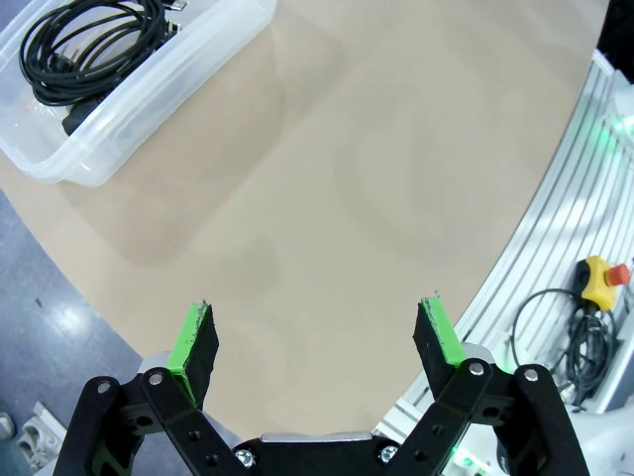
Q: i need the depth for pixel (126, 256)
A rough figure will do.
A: About 0.32 m.
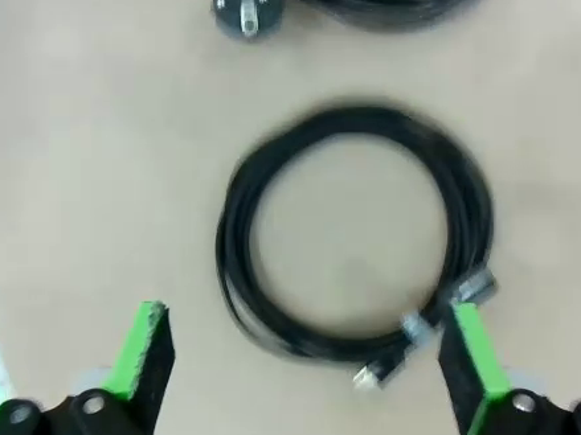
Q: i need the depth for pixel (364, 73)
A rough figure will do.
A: About 0.25 m.
